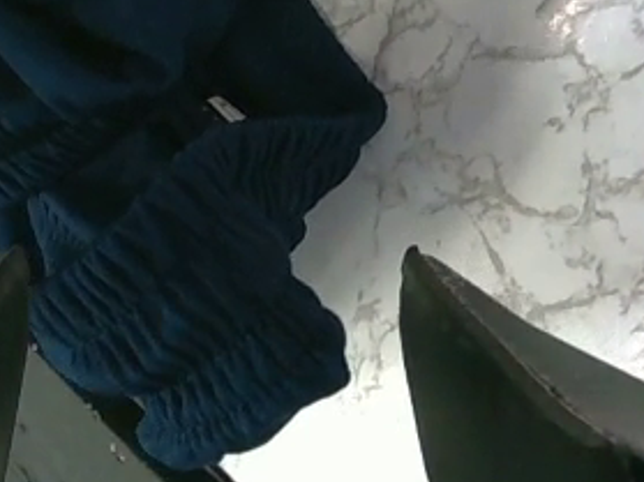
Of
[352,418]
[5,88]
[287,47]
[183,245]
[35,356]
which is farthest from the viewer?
[35,356]

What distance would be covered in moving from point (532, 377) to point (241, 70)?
0.513 feet

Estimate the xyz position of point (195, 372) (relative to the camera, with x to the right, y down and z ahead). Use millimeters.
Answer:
(-29, 29, 203)

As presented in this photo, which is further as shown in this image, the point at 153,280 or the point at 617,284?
the point at 617,284

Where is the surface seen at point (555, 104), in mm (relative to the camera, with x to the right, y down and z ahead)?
(53, -32, 213)

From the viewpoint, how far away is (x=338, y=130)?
21.2cm

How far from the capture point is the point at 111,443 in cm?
35.9

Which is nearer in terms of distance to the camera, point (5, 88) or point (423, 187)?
point (5, 88)

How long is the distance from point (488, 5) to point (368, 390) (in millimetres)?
117

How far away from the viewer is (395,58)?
0.771 feet

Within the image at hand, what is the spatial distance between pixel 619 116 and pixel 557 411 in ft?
0.434

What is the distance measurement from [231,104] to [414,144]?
1.96 inches

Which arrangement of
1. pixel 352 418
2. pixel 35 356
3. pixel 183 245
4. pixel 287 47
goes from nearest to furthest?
1. pixel 183 245
2. pixel 287 47
3. pixel 352 418
4. pixel 35 356

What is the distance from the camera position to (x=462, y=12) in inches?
8.67

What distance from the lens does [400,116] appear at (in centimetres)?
23.9

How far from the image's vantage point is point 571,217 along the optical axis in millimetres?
218

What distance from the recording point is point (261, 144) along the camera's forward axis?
19.4 cm

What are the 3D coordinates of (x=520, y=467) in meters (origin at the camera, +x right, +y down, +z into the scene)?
(0.019, 0.022, 0.094)

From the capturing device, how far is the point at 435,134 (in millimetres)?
234

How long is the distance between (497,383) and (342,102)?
0.146m

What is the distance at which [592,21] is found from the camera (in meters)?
0.203

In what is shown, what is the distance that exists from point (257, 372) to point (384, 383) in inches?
2.92

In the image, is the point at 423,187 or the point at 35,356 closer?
the point at 423,187
